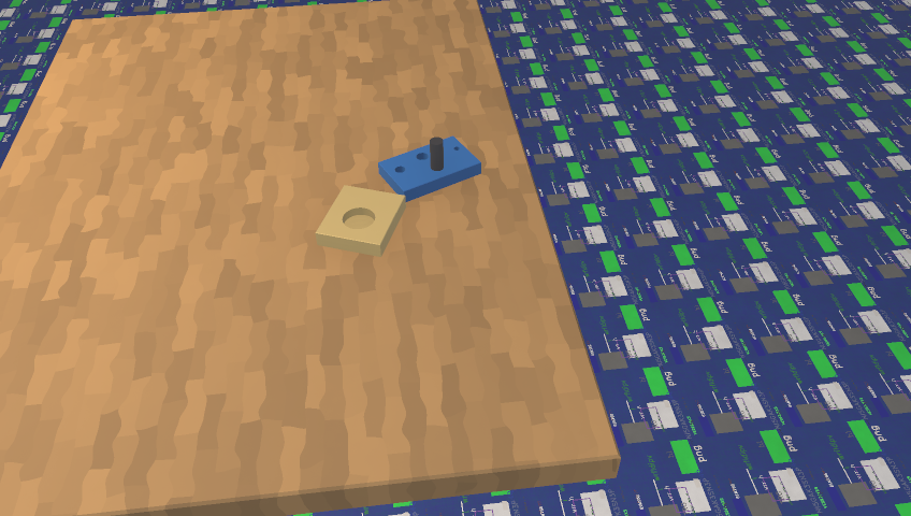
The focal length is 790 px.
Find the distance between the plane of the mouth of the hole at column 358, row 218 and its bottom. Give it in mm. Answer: 9 millimetres
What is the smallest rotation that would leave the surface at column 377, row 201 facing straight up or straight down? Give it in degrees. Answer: 0 deg
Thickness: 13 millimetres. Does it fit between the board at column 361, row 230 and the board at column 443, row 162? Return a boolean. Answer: False
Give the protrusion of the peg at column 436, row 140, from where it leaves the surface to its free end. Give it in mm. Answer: 31 millimetres
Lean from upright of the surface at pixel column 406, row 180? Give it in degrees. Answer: 90 deg
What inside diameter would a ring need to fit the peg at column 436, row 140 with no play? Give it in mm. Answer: 13 millimetres
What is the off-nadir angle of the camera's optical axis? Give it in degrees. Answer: 46 deg
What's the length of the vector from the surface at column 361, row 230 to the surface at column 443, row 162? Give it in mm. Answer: 117 millimetres
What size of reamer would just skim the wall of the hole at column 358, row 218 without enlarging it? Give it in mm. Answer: 30 millimetres
